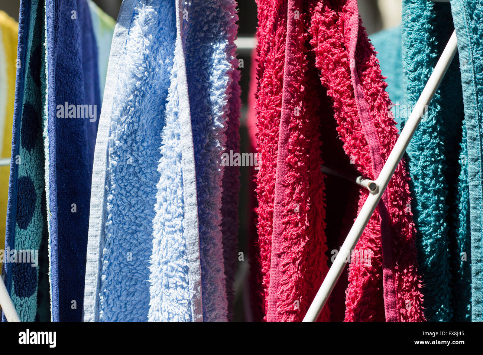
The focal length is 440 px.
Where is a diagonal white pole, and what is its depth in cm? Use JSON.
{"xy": [382, 181], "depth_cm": 40.4}
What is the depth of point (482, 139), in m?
0.414
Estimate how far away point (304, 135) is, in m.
0.429
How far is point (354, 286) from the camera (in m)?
0.434
